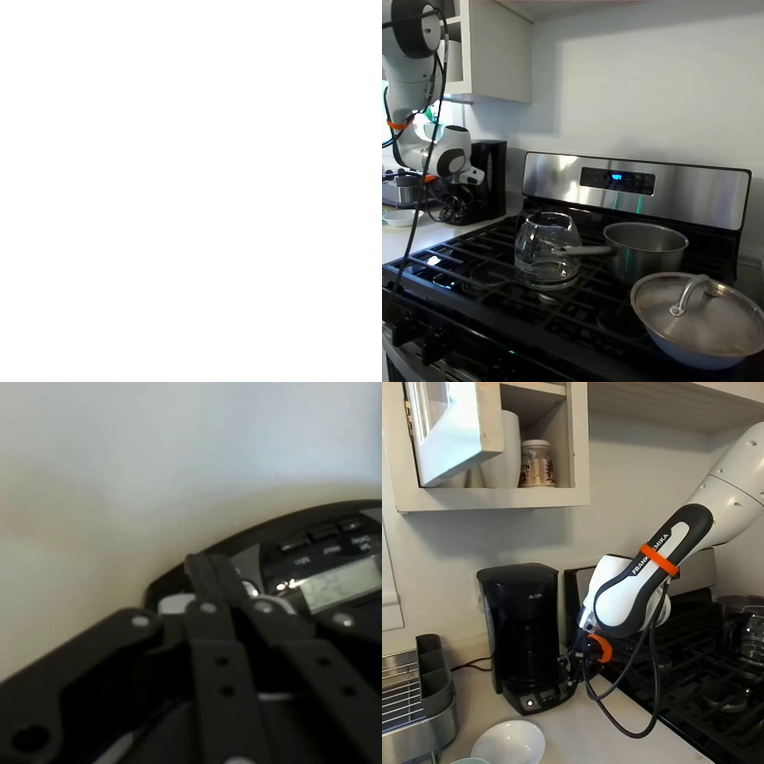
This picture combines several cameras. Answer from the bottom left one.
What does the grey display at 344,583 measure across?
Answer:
approximately 1.2 cm
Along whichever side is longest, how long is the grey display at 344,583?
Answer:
approximately 3.2 cm
